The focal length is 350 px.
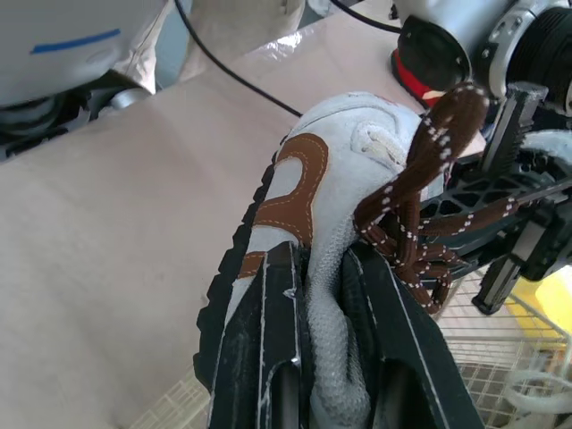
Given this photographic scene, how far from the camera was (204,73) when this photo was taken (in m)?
0.36

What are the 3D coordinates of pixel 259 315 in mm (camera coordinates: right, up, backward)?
(-5, -19, -66)

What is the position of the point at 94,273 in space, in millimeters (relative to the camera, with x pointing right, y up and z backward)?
(-145, -44, -265)

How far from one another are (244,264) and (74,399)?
0.733ft

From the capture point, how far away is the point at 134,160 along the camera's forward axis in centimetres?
30.1

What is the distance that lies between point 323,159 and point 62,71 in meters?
0.26

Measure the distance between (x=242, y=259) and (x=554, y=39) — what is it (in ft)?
0.74

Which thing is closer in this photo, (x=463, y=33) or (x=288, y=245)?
(x=288, y=245)

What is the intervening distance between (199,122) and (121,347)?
209mm

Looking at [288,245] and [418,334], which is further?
[288,245]

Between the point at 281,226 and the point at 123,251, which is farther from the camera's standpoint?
the point at 123,251

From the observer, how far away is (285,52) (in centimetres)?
42.3

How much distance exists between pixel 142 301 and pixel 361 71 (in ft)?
1.34

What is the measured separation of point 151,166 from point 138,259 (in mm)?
82

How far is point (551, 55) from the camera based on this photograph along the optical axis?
20.2 centimetres

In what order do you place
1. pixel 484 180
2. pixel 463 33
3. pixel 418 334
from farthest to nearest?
pixel 463 33 → pixel 484 180 → pixel 418 334

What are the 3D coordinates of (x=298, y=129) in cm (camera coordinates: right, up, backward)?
(0.5, 3.4, -13.9)

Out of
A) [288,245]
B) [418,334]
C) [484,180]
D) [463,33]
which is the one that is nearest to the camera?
[418,334]

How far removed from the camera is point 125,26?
26.8 centimetres

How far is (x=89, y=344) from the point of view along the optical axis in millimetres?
252

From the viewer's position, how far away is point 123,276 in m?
0.27

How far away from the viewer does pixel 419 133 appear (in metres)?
0.07

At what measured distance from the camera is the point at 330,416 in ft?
0.20
